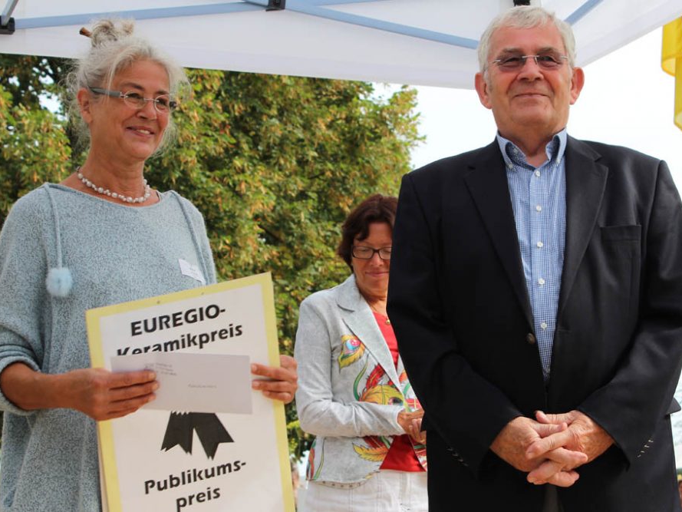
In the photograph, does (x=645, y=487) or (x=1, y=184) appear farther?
(x=1, y=184)

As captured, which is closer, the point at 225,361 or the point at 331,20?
the point at 225,361

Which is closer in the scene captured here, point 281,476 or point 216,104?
point 281,476

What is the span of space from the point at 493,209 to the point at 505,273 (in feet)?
0.72

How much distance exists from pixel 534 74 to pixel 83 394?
1611mm

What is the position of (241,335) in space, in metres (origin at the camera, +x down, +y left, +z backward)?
(0.21, 0.27, -2.50)

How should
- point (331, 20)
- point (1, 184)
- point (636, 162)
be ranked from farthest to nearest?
point (1, 184) > point (331, 20) > point (636, 162)

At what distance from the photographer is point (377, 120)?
1729 cm

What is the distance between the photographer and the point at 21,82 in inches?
587

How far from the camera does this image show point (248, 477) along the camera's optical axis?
2.54 meters

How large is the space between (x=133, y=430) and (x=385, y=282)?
77.7 inches

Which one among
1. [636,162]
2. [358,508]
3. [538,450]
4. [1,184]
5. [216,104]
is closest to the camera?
[538,450]

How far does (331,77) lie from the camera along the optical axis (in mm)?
5599

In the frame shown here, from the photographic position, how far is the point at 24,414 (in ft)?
7.86

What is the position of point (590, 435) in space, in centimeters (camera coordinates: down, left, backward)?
(47, -65, -240)

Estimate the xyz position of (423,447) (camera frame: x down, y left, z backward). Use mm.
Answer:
(798, -343, -3848)

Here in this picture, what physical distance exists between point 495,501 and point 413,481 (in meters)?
1.32

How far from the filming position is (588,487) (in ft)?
8.10

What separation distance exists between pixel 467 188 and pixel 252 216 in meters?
12.1

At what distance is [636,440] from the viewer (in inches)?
95.9

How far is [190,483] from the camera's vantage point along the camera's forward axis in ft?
8.15

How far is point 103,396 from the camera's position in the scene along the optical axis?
2260 millimetres

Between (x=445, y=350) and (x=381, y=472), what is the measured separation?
4.45 feet
